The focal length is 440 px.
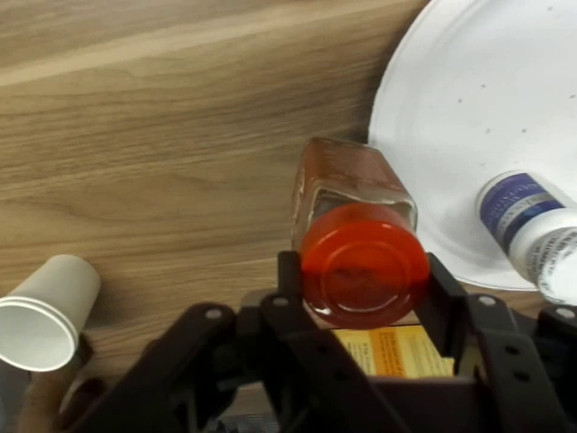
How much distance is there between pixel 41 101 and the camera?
275 millimetres

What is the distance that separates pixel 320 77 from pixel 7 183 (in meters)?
0.23

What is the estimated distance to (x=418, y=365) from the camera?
315 millimetres

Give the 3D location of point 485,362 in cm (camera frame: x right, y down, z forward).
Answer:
(4.1, 3.1, 9.3)

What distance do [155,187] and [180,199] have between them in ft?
0.06

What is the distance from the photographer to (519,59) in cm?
25.2

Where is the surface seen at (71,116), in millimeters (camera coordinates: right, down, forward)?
(-139, -64, 279)

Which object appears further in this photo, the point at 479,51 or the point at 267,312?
the point at 479,51

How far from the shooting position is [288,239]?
318mm

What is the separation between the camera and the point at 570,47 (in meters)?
0.25

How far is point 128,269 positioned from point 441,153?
0.791 feet

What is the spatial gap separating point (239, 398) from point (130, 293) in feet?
0.48

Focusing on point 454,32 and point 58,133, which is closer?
point 454,32

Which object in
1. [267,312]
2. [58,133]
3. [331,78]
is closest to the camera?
[267,312]

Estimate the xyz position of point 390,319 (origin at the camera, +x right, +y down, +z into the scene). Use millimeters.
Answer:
(36, 36, 155)

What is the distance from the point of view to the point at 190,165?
29.3 cm

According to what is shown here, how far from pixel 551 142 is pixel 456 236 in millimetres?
80

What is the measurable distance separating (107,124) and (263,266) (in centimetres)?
14.6

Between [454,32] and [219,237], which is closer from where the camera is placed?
[454,32]

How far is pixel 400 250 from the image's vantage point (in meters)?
0.14

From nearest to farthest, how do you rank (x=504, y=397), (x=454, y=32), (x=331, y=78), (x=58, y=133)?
(x=504, y=397) → (x=454, y=32) → (x=331, y=78) → (x=58, y=133)

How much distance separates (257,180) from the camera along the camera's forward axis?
0.972 feet

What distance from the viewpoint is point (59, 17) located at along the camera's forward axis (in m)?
0.25
